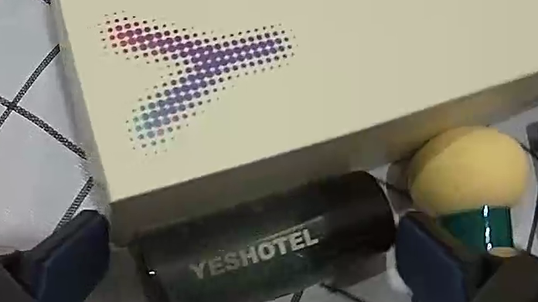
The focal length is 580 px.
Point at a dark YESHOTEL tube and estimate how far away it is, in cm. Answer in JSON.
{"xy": [265, 262], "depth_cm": 13.6}
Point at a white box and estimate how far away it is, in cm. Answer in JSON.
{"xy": [311, 1], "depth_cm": 14.1}
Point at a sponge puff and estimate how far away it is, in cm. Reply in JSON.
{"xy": [466, 162], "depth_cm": 15.3}
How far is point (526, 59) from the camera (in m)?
0.149
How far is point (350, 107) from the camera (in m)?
0.130
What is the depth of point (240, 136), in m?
0.121
